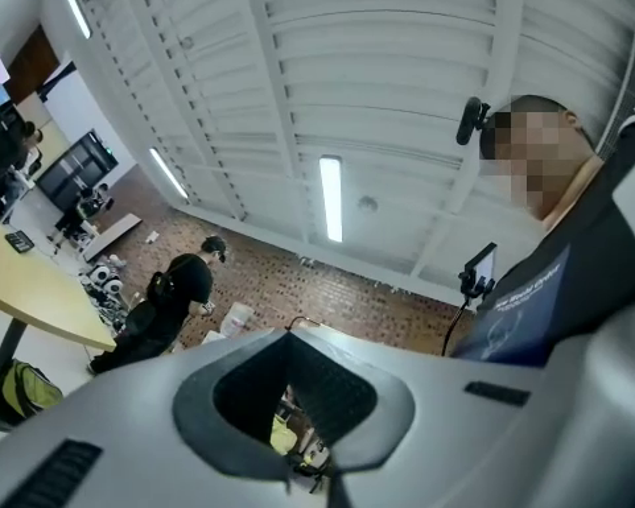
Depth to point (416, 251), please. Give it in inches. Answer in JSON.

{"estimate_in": 105.4}

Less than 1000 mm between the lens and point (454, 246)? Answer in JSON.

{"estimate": false}

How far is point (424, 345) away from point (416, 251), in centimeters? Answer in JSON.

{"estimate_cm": 120.4}

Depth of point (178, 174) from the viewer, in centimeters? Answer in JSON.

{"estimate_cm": 343.7}

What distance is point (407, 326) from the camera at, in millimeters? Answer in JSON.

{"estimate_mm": 2483}

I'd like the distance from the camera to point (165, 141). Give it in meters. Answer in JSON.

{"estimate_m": 2.680}

